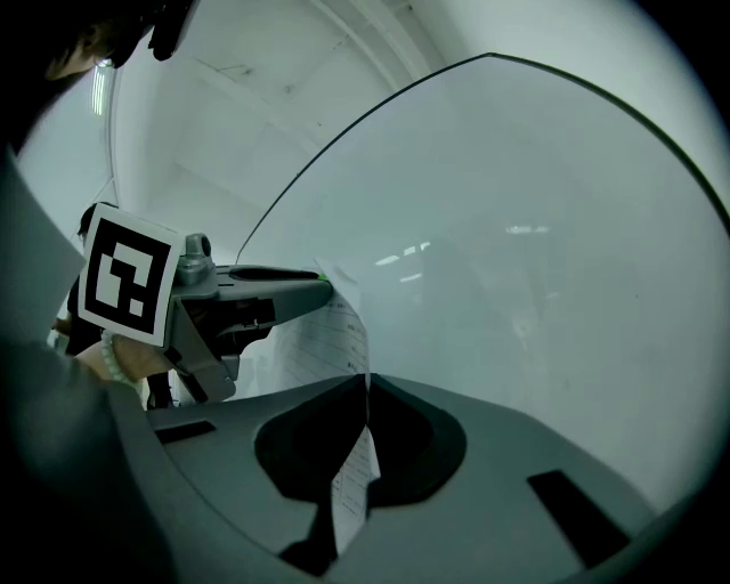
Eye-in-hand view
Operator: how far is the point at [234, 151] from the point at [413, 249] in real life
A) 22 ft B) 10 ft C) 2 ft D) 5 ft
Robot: B) 10 ft
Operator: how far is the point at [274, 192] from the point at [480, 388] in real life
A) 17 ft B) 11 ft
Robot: B) 11 ft
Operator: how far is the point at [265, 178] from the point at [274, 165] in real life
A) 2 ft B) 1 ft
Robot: B) 1 ft
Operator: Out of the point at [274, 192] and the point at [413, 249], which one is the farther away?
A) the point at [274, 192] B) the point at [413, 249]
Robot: A) the point at [274, 192]
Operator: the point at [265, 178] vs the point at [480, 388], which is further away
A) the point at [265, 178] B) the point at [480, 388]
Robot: A) the point at [265, 178]
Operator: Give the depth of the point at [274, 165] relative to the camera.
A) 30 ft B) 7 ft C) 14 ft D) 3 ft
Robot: B) 7 ft
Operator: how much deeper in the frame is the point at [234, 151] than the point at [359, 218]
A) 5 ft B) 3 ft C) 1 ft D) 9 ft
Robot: A) 5 ft
